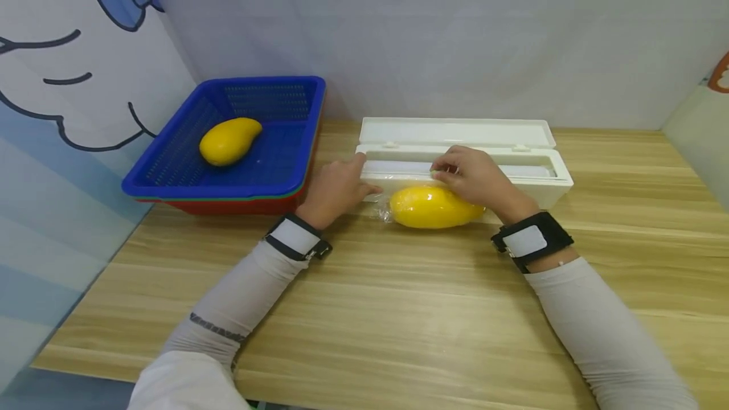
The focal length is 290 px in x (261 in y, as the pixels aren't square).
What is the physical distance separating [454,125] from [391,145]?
0.12 m

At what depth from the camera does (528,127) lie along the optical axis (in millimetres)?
519

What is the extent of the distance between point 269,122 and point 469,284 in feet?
1.82

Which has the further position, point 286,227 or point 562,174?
point 562,174

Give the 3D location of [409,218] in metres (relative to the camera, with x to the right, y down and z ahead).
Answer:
(0.062, 0.021, 0.449)

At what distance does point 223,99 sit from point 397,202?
47.2cm

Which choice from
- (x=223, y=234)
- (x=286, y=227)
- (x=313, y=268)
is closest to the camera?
(x=286, y=227)

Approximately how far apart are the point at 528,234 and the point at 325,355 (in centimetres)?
29.9

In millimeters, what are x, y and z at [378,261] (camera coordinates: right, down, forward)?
(14, 94, 446)

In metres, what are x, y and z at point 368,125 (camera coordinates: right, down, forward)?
(-0.002, -0.165, 0.538)

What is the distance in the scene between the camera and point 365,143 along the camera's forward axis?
516mm

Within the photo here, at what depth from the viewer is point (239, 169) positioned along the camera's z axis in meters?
0.56

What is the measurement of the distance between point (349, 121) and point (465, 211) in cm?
35.9

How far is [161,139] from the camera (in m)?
0.49

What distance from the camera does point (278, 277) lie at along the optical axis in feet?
1.23

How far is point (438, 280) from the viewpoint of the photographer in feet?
1.39

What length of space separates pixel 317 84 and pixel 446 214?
0.38m

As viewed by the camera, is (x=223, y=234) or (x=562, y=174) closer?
(x=562, y=174)

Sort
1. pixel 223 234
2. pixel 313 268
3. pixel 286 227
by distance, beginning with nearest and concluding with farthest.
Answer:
pixel 286 227
pixel 313 268
pixel 223 234

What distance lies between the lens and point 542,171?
476 millimetres

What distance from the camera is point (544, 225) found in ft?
1.14

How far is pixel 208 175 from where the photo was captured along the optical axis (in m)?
0.55
